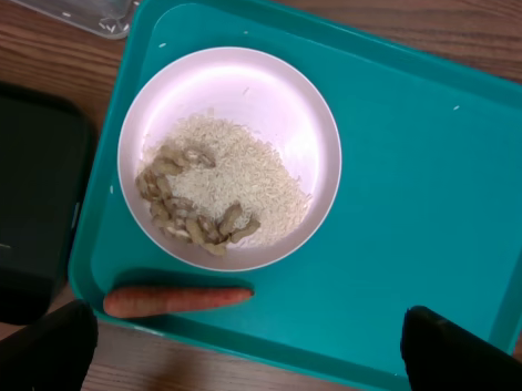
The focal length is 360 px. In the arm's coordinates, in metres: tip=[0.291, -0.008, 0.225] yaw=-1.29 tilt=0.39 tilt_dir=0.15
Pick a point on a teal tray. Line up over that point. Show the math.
Teal tray: at (462, 142)
Where the gripper would land: (236, 215)
Offset right in the image ≈ 0.206 m
Offset up in the image ≈ 0.065 m
Image right, in the arm's axes = (cos(yaw), sin(yaw)) = (cos(-1.29), sin(-1.29)) = (0.277, -0.961)
Image up, in the arm's axes = (-sin(yaw), cos(yaw)) = (0.961, 0.277)
Move = offset right × image right + offset up × image up = 0.206 × (0.277, -0.961) + 0.065 × (0.961, 0.277) = (0.120, -0.180) m
New position = tip + move = (0.291, -0.008) + (0.120, -0.180) = (0.411, -0.188) m
Length of the move = √(0.120² + (-0.180)²) = 0.216 m
Already lined up (within 0.02 m)? 0.216 ≥ 0.02, so no
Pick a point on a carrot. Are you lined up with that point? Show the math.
Carrot: at (136, 301)
Where the gripper would land: (236, 215)
Offset right in the image ≈ -0.082 m
Offset up in the image ≈ -0.073 m
Image right, in the arm's axes = (cos(yaw), sin(yaw)) = (cos(-1.29), sin(-1.29)) = (0.277, -0.961)
Image up, in the arm's axes = (-sin(yaw), cos(yaw)) = (0.961, 0.277)
Move = offset right × image right + offset up × image up = -0.082 × (0.277, -0.961) + (-0.073) × (0.961, 0.277) = (-0.093, 0.059) m
New position = tip + move = (0.291, -0.008) + (-0.093, 0.059) = (0.198, 0.051) m
Length of the move = √((-0.093)² + 0.059²) = 0.110 m
Lined up (within 0.02 m)? 0.110 ≥ 0.02, so no
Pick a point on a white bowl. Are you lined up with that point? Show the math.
White bowl: at (235, 82)
Where the gripper would land: (236, 215)
Offset right in the image ≈ -0.001 m
Offset up in the image ≈ 0.112 m
Image right, in the arm's axes = (cos(yaw), sin(yaw)) = (cos(-1.29), sin(-1.29)) = (0.277, -0.961)
Image up, in the arm's axes = (-sin(yaw), cos(yaw)) = (0.961, 0.277)
Move = offset right × image right + offset up × image up = -0.001 × (0.277, -0.961) + 0.112 × (0.961, 0.277) = (0.107, 0.032) m
New position = tip + move = (0.291, -0.008) + (0.107, 0.032) = (0.398, 0.024) m
Length of the move = √(0.107² + 0.032²) = 0.112 m
Lined up (within 0.02 m)? 0.112 ≥ 0.02, so no
